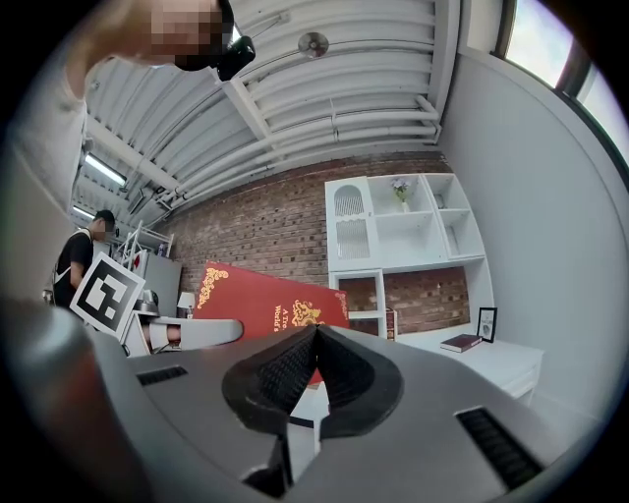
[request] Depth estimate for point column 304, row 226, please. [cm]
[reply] 135.2 cm
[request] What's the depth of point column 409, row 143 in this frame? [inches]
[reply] 51.1 in
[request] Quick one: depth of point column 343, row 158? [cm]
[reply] 150.9 cm
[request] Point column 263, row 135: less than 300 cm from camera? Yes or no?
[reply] yes
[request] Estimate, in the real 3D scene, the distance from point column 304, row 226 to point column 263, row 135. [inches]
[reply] 45.0 in
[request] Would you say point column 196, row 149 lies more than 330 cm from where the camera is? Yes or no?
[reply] no
